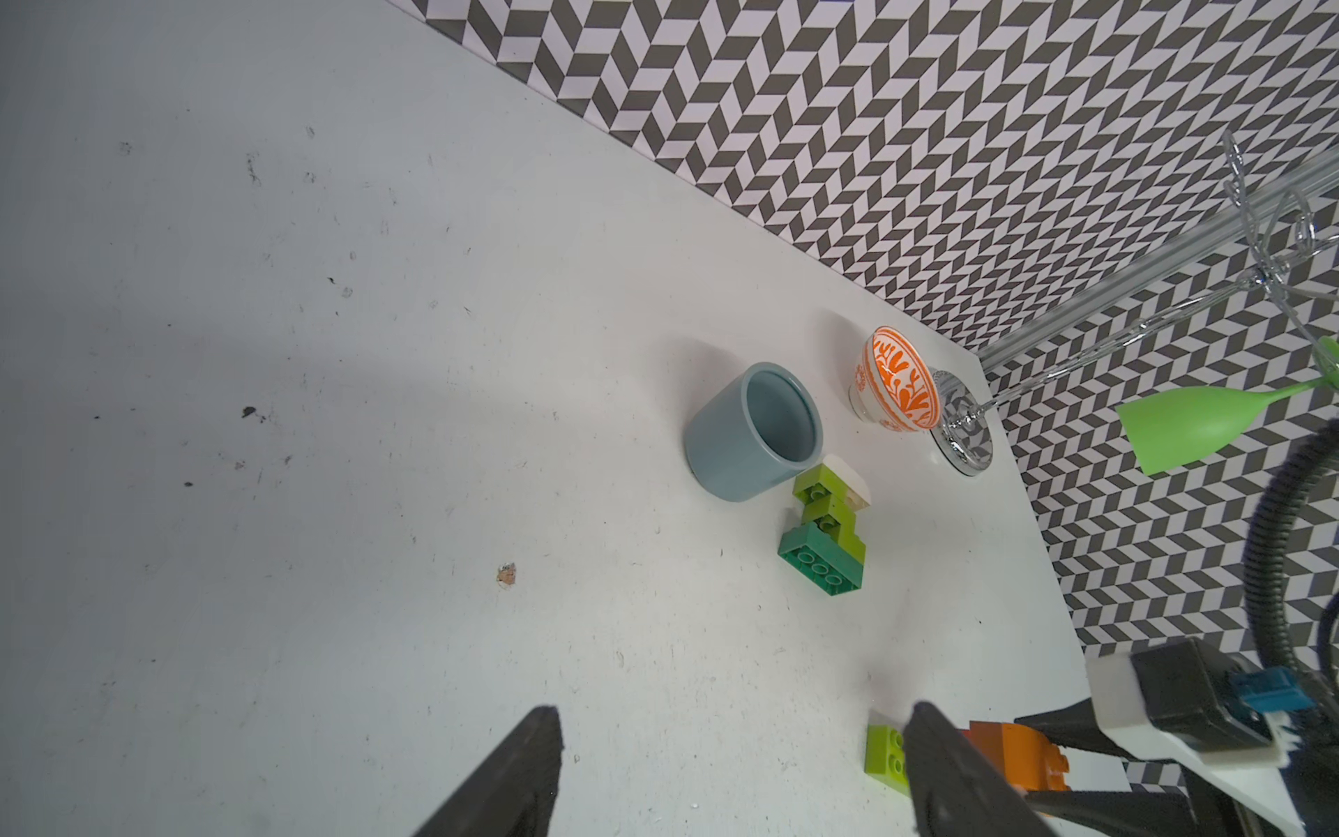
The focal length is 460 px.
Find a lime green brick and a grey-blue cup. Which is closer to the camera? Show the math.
Lime green brick: pixel (886, 759), depth ≈ 34.2 cm
Grey-blue cup: pixel (764, 457), depth ≈ 30.4 cm
Comparison: 30.4 < 34.2
Closer: grey-blue cup
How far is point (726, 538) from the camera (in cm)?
35.0
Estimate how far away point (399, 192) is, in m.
0.29
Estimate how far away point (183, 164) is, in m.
0.23
